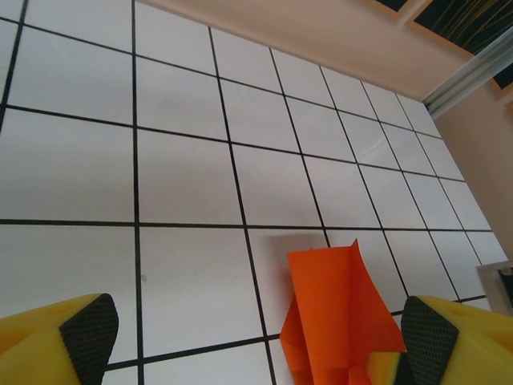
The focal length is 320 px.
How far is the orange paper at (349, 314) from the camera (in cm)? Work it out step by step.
True size ≈ 8.6 cm
Endpoints: (283, 327), (386, 308)
Size in pixels = √((386 - 283)² + (327 - 308)²) = 105 px
Depth = focal length · true size / size in pixels = 320 · 8.6 / 105 = 26.2 cm
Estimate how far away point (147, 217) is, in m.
0.26
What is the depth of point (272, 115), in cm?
40.8
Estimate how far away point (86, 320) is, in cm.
7.9
